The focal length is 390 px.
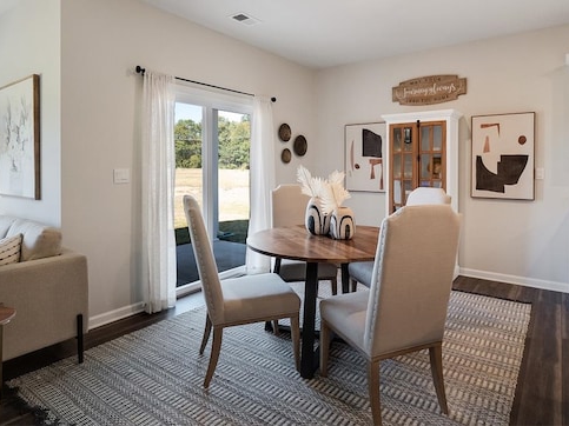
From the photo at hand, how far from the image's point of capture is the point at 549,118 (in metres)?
3.72

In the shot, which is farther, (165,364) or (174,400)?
(165,364)

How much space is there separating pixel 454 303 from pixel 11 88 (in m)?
4.39

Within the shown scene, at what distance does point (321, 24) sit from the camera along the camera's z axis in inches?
150

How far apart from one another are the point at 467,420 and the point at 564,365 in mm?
983

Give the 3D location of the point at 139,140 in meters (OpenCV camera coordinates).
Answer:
(-1.23, -0.62, 3.46)

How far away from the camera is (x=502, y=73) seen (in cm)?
398

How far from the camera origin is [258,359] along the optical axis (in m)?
2.56

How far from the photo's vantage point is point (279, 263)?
3026mm

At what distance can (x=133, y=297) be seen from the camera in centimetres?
350

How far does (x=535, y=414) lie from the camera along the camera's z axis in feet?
6.11

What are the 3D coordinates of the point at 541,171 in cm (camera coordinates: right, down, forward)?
(266, -43, 380)

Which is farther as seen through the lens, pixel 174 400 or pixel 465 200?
pixel 465 200

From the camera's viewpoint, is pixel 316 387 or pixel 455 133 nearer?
pixel 316 387

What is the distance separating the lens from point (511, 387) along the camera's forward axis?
6.89ft

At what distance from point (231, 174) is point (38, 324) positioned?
2524mm

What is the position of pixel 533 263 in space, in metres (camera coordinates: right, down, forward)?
(2.65, 0.53, 3.92)

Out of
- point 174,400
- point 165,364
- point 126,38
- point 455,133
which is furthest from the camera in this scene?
point 455,133

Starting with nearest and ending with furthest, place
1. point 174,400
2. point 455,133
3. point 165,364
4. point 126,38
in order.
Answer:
point 174,400 < point 165,364 < point 126,38 < point 455,133

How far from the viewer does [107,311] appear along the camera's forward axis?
331 centimetres

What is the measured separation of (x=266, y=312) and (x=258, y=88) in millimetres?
3131

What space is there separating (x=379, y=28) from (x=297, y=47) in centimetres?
106

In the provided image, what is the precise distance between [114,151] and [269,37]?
2.07m
